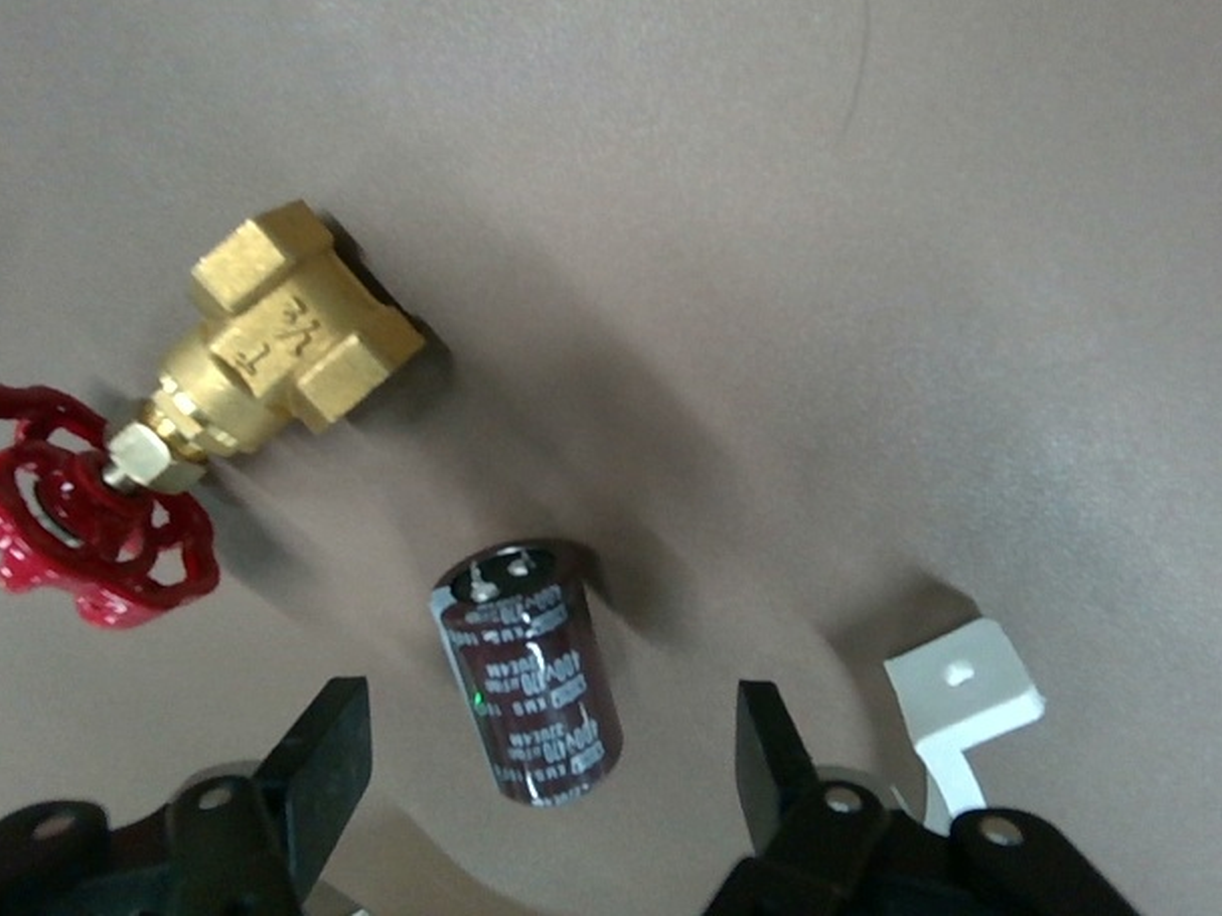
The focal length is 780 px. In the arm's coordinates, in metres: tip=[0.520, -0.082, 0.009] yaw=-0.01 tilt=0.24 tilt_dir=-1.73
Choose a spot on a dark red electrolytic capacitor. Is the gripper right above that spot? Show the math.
Dark red electrolytic capacitor: at (530, 677)
Where the gripper would land: (551, 736)
Offset right in the image ≈ -0.001 m
Offset up in the image ≈ 0.022 m
Image right, in the arm's axes = (cos(yaw), sin(yaw)) = (cos(-0.01), sin(-0.01)) = (1.000, -0.010)
Image up, in the arm's axes = (-sin(yaw), cos(yaw)) = (0.010, 1.000)
Move = offset right * image right + offset up * image up = -0.001 * (1.000, -0.010) + 0.022 * (0.010, 1.000) = (-0.001, 0.022) m
Target = tip + move = (0.520, -0.082) + (-0.001, 0.022) = (0.519, -0.060) m
Length of the move = sqrt((-0.001)^2 + 0.022^2) = 0.022 m
Lined up (within 0.02 m)? 0.022 >= 0.02, so no
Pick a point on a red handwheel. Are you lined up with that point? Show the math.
Red handwheel: at (71, 524)
Where the gripper would land: (551, 736)
Offset right in the image ≈ -0.078 m
Offset up in the image ≈ 0.058 m
Image right, in the arm's axes = (cos(yaw), sin(yaw)) = (cos(-0.01), sin(-0.01)) = (1.000, -0.010)
Image up, in the arm's axes = (-sin(yaw), cos(yaw)) = (0.010, 1.000)
Move = offset right * image right + offset up * image up = -0.078 * (1.000, -0.010) + 0.058 * (0.010, 1.000) = (-0.077, 0.059) m
Target = tip + move = (0.520, -0.082) + (-0.077, 0.059) = (0.443, -0.023) m
Length of the move = sqrt((-0.077)^2 + 0.059^2) = 0.097 m
Lined up (within 0.02 m)? 0.097 >= 0.02, so no
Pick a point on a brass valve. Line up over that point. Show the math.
Brass valve: at (294, 343)
Where the gripper would land: (551, 736)
Offset right in the image ≈ -0.039 m
Offset up in the image ≈ 0.086 m
Image right, in the arm's axes = (cos(yaw), sin(yaw)) = (cos(-0.01), sin(-0.01)) = (1.000, -0.010)
Image up, in the arm's axes = (-sin(yaw), cos(yaw)) = (0.010, 1.000)
Move = offset right * image right + offset up * image up = -0.039 * (1.000, -0.010) + 0.086 * (0.010, 1.000) = (-0.038, 0.086) m
Target = tip + move = (0.520, -0.082) + (-0.038, 0.086) = (0.482, 0.004) m
Length of the move = sqrt((-0.038)^2 + 0.086^2) = 0.094 m
Lined up already (within 0.02 m)? 0.094 >= 0.02, so no
